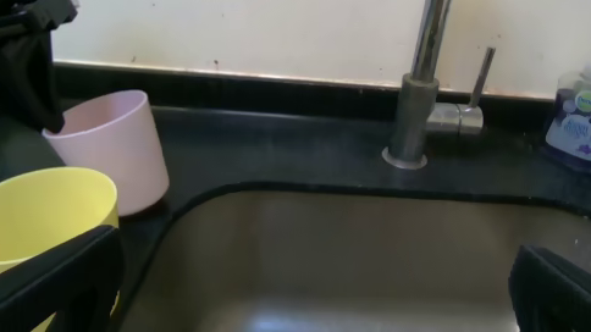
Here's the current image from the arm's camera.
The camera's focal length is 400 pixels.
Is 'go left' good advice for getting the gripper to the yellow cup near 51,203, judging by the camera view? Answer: yes
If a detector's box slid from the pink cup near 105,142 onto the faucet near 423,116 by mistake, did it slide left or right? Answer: right
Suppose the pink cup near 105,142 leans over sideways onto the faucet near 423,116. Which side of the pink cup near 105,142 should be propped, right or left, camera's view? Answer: right
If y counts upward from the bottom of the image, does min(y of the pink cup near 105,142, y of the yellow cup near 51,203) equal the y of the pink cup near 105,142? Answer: no
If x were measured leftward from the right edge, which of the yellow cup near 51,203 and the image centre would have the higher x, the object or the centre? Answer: the object
